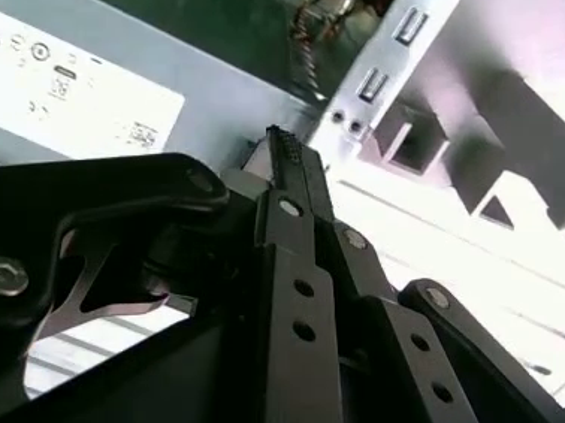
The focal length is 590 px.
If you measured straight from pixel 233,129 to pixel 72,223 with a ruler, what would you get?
0.134 m
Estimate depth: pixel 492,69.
0.365 m
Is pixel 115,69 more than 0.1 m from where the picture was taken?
yes
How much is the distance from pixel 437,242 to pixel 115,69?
0.301 m
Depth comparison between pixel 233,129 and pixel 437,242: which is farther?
pixel 437,242
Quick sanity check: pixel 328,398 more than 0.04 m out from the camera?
yes
